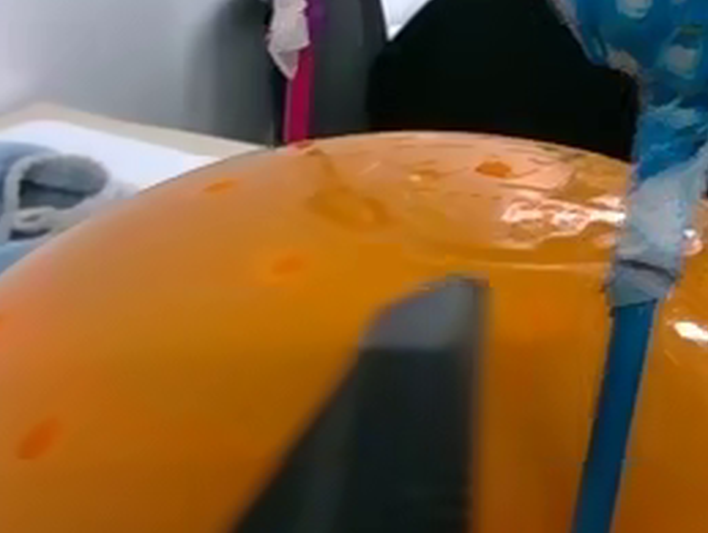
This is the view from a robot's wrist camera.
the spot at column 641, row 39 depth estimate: 10 centimeters.
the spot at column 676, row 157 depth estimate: 9 centimeters.
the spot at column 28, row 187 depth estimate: 66 centimeters.
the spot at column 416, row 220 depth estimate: 14 centimeters.
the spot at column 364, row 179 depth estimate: 16 centimeters.
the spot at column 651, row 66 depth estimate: 10 centimeters.
